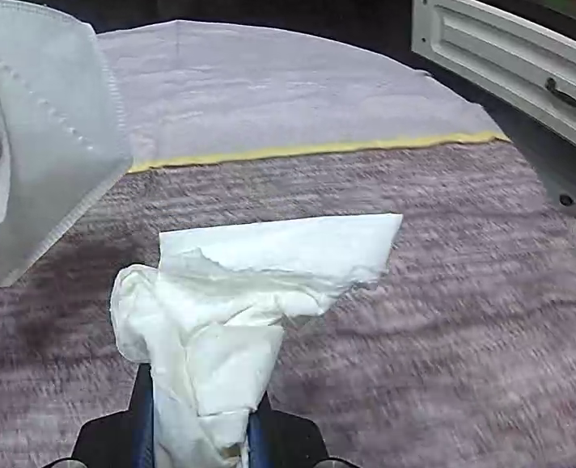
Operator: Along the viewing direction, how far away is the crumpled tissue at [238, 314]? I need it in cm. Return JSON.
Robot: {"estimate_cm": 11.1}
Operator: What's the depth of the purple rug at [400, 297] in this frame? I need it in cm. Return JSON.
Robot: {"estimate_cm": 22.9}
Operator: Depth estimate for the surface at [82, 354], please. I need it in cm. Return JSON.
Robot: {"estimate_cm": 20.4}
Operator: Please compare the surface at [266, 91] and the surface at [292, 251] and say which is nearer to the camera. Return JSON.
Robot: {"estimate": "surface at [292, 251]"}
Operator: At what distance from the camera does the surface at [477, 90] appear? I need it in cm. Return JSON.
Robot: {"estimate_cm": 87.2}
